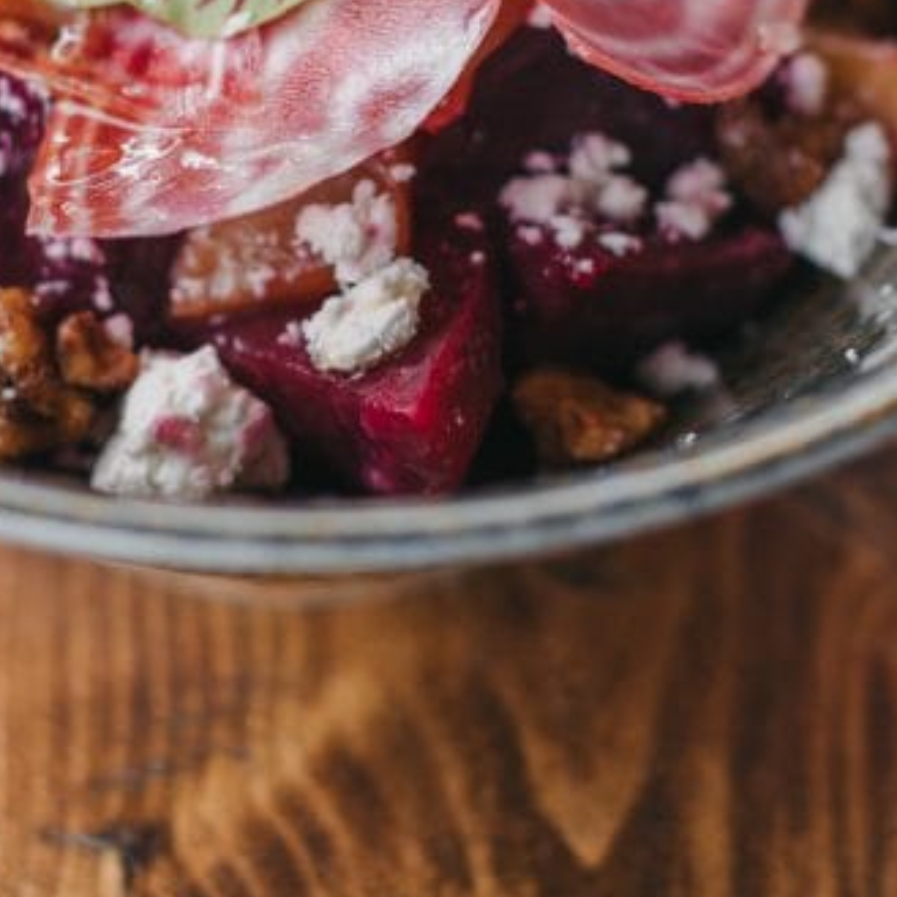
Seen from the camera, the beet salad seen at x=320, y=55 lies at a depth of 37 cm.
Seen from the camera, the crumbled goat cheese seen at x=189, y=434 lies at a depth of 37 cm.
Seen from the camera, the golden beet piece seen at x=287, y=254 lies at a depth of 38 cm.
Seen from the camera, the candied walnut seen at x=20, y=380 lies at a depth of 38 cm.
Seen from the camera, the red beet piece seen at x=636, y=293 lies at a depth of 39 cm.
